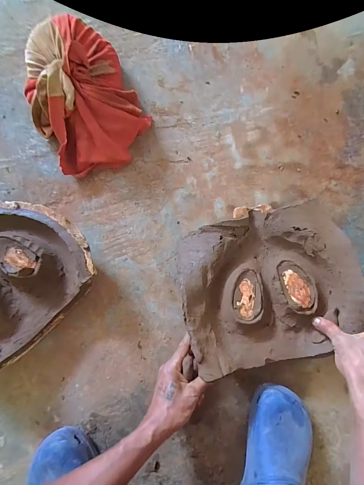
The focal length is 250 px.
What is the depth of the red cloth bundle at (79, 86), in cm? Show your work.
Edges: (40, 22), (118, 167)
Real size ≈ 29.5 cm
Size in the image = √((118 − 40)² + (167 − 22)²) = 165 px
Depth = focal length × real size ÷ size in the image = 250 × 29.5 ÷ 165 = 44.7 cm
